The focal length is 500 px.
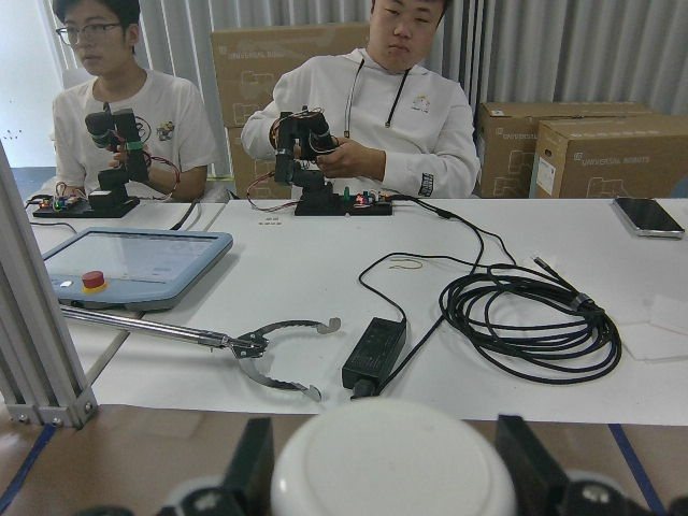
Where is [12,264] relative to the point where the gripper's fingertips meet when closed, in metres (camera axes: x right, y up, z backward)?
(-0.249, 0.053, -0.194)

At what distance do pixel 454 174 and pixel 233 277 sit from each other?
699 mm

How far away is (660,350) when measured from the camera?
60.9 centimetres

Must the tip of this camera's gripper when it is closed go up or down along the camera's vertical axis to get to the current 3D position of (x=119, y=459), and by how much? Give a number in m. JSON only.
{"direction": "down", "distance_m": 0.106}

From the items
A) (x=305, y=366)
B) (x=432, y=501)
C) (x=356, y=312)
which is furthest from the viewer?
(x=356, y=312)

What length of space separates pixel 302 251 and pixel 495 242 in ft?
1.110

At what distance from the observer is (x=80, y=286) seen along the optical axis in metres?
0.724

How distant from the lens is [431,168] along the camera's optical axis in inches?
48.41

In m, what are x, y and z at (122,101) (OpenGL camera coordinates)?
(-0.582, 0.407, -1.297)

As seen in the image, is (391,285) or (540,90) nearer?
(391,285)

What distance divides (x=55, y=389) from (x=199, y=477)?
0.142 m

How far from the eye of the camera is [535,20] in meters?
2.869

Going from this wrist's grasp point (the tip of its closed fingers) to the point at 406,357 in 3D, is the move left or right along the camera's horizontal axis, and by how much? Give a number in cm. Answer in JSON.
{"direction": "right", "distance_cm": 6.2}

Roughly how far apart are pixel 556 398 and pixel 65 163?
54.00 inches

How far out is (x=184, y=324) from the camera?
0.695 meters

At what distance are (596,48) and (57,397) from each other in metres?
3.314

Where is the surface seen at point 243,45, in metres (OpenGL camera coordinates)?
(-0.529, 1.094, -2.573)

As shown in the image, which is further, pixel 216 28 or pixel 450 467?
pixel 216 28

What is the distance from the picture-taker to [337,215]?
3.303ft

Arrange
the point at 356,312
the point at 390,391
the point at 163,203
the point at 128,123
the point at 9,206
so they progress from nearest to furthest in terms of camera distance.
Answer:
the point at 9,206 → the point at 390,391 → the point at 356,312 → the point at 128,123 → the point at 163,203

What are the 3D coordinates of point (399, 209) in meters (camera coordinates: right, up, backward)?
(0.108, 0.100, -1.021)

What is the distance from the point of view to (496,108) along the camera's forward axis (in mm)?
2903

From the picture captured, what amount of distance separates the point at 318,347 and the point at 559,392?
287 millimetres

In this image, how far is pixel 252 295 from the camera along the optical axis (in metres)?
0.756

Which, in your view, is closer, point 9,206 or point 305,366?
point 9,206

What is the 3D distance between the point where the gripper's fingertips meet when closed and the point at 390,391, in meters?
0.419

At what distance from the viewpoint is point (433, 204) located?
3.360 ft
